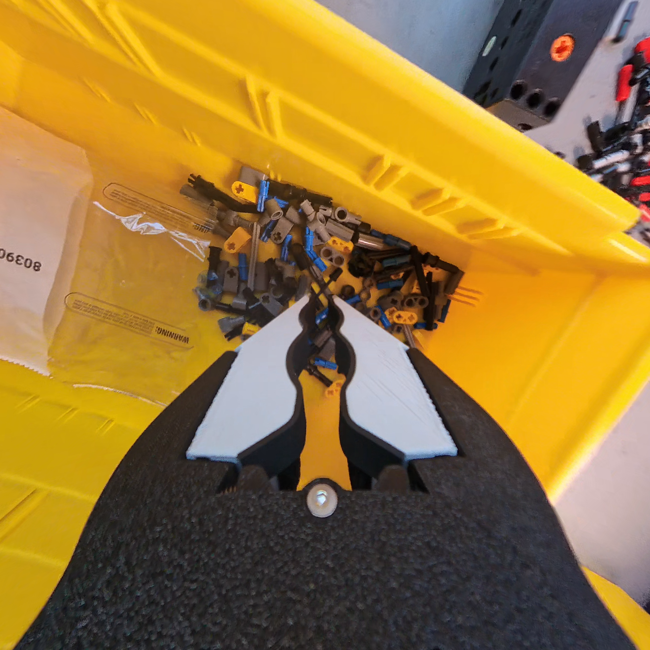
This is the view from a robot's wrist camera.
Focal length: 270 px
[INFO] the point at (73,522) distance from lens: 13 cm.
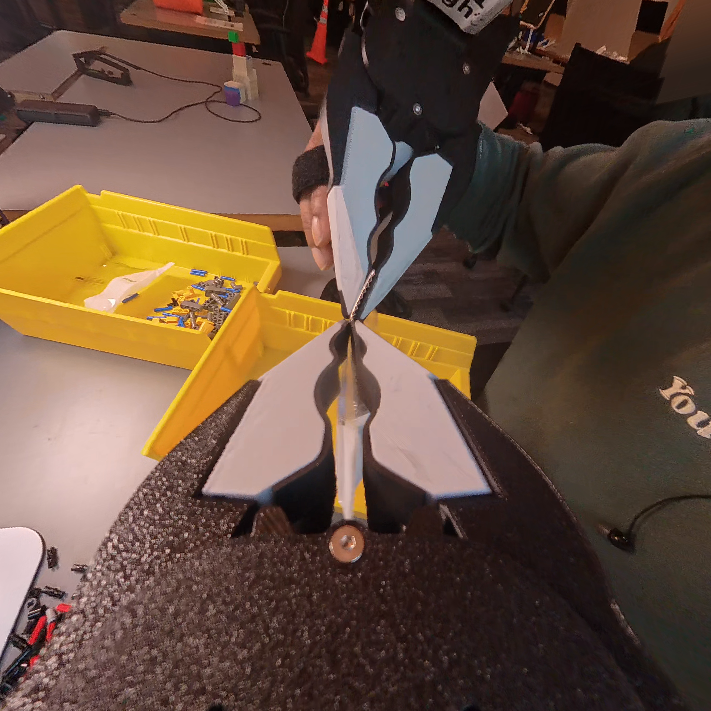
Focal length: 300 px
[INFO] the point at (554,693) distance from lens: 4 cm.
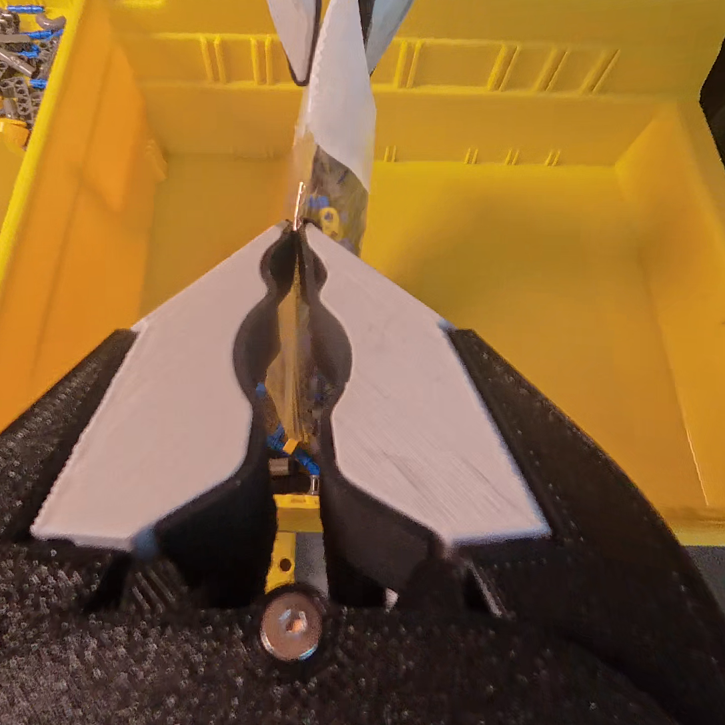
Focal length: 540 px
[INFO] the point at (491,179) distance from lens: 30 cm.
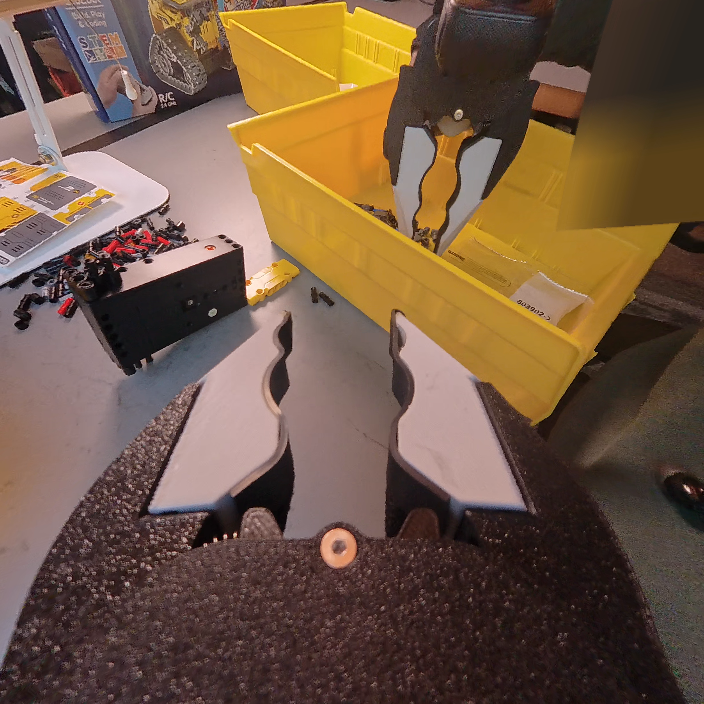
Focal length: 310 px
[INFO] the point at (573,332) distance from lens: 21 cm.
